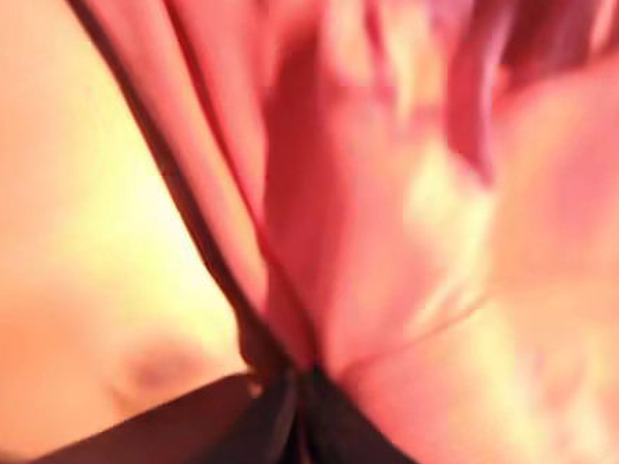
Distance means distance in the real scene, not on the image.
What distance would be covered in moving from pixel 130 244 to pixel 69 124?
0.090ft

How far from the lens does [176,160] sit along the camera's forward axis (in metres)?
0.136

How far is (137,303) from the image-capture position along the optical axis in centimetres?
13.1

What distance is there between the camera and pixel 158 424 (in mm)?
131

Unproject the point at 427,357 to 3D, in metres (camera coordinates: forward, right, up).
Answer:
(0.137, 0.026, -0.027)

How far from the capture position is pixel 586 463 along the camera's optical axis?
0.543ft

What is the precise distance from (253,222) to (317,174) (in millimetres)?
17

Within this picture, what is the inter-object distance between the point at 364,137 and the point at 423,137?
18mm

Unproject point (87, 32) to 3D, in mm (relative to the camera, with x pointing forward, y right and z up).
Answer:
(131, -46, 41)

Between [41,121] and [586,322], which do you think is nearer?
[41,121]

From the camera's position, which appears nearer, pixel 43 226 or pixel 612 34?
pixel 43 226

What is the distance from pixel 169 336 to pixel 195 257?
18 mm

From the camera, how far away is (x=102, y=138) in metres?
0.131

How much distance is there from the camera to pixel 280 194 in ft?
0.452

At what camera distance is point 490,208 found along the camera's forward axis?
0.158 meters

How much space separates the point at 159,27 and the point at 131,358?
0.069 meters

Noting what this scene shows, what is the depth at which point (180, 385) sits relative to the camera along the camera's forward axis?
0.438 ft

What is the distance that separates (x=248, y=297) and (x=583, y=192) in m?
0.093

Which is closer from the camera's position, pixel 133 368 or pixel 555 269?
pixel 133 368

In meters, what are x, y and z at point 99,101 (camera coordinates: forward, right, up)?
(0.131, -0.044, 0.027)

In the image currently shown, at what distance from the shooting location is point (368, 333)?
0.134 m
